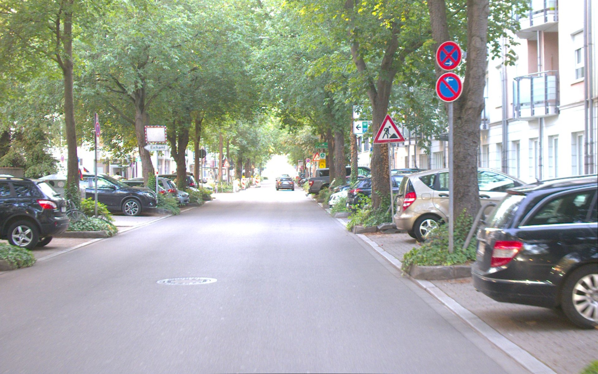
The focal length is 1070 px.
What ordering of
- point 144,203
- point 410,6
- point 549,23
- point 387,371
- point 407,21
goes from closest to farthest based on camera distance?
point 387,371 < point 410,6 < point 407,21 < point 549,23 < point 144,203

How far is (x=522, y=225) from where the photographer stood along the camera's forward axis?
403 inches

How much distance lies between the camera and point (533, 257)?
397 inches

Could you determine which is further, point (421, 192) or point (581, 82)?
point (581, 82)

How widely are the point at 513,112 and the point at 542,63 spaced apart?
13.3ft

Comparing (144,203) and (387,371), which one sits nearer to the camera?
(387,371)

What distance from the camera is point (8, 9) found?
2945 cm

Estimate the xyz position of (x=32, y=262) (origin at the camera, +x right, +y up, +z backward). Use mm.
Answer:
(-4614, -1371, -18593)

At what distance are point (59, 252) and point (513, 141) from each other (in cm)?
2393

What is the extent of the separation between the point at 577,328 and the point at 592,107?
71.1ft

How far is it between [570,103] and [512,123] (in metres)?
8.94

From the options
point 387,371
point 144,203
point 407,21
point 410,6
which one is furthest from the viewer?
point 144,203

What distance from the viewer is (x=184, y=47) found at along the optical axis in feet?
130

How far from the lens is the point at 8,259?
1807cm

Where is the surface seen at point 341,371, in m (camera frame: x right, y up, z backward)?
(0.33, -1.39, -7.94)

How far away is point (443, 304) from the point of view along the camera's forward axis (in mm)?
12214

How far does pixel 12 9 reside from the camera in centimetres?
2931

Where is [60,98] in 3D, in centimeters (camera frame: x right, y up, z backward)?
(-956, 340, -4319)

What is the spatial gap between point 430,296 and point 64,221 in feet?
41.3

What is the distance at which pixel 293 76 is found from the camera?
136 ft

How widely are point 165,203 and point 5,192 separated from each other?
21.3 m

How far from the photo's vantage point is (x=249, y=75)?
50.9 m

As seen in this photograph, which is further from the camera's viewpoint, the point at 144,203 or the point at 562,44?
the point at 144,203
